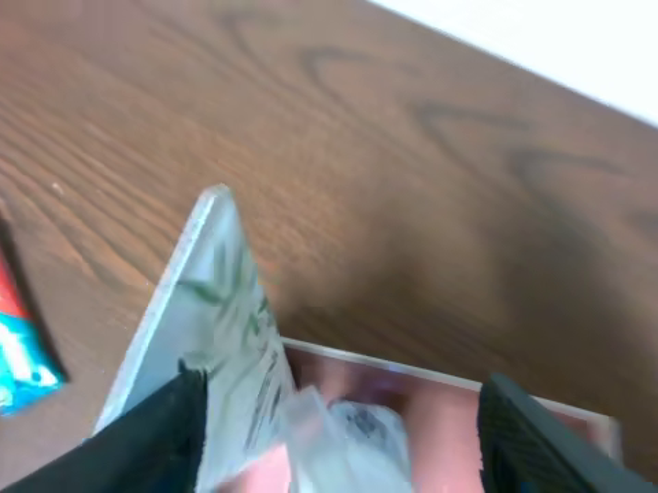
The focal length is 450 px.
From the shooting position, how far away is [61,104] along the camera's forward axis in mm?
361

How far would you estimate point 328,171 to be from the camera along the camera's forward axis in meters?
0.346

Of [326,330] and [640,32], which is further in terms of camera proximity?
[640,32]

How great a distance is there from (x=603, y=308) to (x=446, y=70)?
23.7 cm

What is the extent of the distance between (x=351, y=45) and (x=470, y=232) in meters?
0.203

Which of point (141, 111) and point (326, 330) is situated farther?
point (141, 111)

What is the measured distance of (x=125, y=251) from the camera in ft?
1.027

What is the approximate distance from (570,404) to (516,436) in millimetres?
254

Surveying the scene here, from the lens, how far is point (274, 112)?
1.202 ft

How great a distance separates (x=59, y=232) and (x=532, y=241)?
0.343 meters

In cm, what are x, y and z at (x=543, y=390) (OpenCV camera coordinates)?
(14.1, 9.5, 28.7)

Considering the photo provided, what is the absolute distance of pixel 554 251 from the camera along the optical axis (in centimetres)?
32.7

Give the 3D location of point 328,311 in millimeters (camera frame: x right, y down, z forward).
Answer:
(0, 44, 302)

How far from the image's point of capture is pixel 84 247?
31.3 cm

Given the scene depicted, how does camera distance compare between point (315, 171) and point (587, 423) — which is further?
point (315, 171)

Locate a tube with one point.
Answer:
(215, 315)

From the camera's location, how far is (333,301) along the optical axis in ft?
1.000

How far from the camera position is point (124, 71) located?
37.7 centimetres
